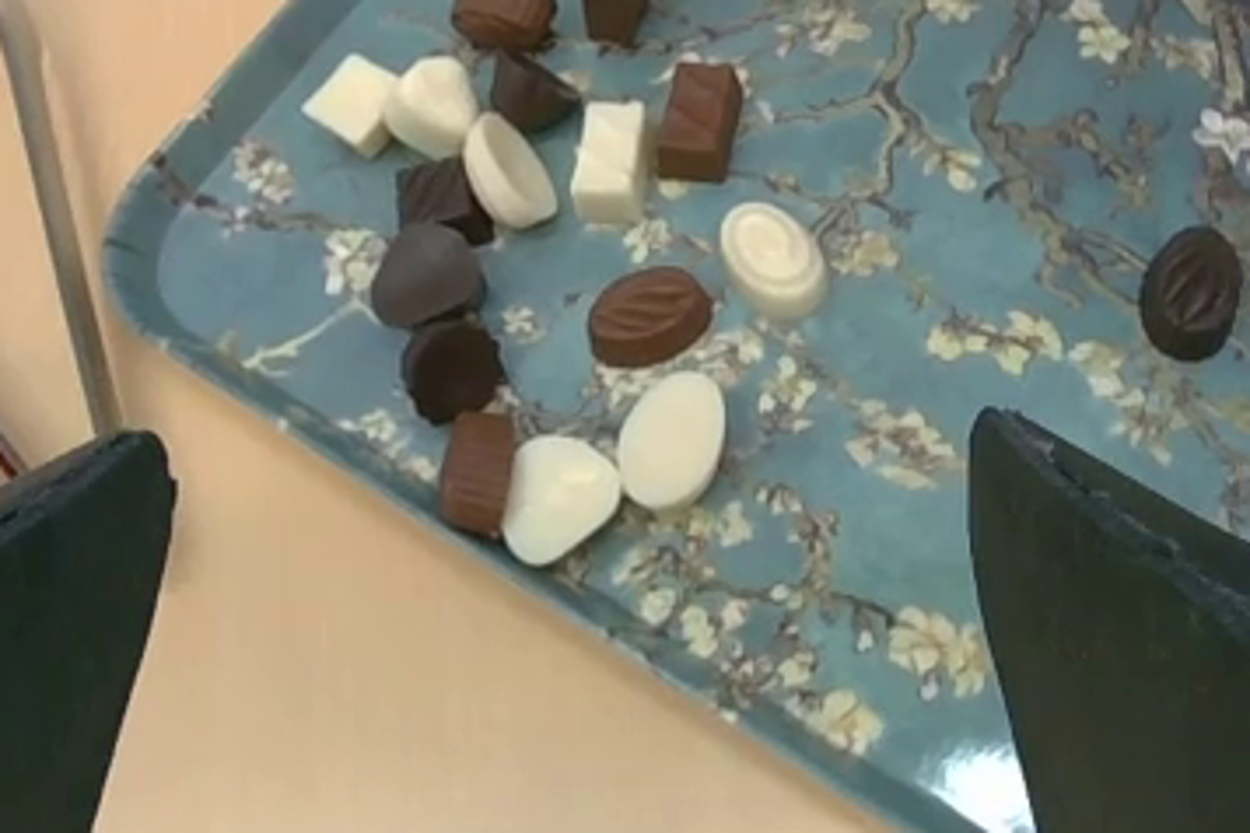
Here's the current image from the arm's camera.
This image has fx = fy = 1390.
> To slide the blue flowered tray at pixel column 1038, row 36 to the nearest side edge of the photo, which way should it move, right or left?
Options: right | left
right
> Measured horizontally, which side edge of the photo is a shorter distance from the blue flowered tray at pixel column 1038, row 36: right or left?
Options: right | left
right
